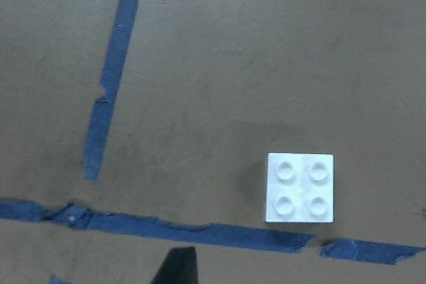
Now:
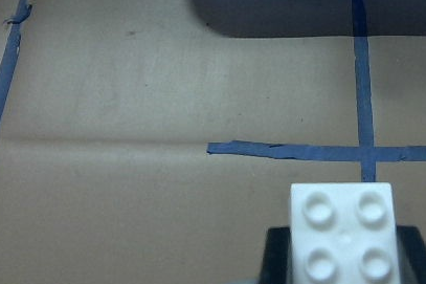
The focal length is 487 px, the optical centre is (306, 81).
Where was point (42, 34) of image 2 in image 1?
out of view
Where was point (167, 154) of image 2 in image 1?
out of view
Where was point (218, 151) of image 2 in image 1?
out of view
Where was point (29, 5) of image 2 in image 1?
out of view
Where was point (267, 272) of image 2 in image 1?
on the gripper
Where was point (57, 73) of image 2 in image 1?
out of view
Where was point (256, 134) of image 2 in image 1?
out of view
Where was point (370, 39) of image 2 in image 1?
out of view
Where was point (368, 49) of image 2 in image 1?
out of view
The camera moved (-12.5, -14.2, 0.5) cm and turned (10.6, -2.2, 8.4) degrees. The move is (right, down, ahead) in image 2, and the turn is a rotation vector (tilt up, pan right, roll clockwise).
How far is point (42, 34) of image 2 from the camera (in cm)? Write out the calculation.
Same point in image 1: out of view, so can't triangulate
Depth ≈ 34.0 cm
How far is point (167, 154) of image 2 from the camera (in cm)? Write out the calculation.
Same point in image 1: out of view, so can't triangulate
Depth ≈ 30.8 cm
